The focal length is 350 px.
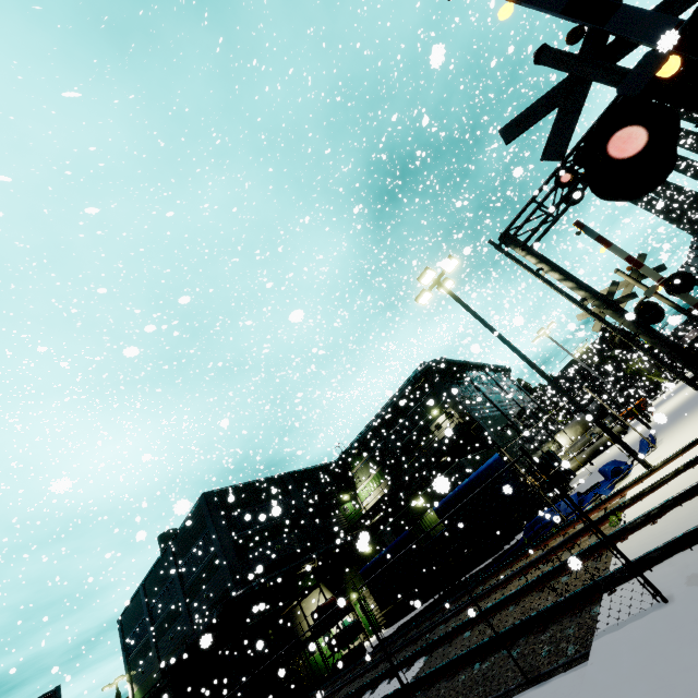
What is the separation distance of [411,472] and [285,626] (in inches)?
569

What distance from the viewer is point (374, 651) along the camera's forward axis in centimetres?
1476

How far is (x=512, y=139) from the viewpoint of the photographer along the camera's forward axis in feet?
14.9

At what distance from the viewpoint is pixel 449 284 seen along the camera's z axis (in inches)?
634

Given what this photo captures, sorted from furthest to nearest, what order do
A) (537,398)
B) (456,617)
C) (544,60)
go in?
(537,398)
(456,617)
(544,60)

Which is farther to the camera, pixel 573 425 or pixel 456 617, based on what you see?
pixel 573 425

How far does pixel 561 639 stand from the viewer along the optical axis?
4848mm

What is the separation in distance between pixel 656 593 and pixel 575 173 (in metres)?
12.6

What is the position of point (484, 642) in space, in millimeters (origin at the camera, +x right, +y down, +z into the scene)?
(2354, 5096, 6051)

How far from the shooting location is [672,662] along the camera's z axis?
2922 millimetres

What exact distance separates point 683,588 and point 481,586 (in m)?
10.0

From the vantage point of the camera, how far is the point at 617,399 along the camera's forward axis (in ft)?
190

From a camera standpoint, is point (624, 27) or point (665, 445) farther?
point (665, 445)

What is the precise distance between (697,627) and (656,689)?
0.75 metres

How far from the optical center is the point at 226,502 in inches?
1158

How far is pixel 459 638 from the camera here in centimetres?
821

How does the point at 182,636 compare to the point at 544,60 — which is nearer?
the point at 544,60

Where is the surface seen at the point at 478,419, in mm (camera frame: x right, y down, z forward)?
(11474, 6245, 30984)

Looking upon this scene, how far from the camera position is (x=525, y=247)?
1332 cm

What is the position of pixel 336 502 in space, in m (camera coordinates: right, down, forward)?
(-1.30, 15.92, 36.25)

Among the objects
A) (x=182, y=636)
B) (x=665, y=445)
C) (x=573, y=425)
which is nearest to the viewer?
(x=665, y=445)

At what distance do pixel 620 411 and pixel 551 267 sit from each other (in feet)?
191

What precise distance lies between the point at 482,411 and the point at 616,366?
40908mm
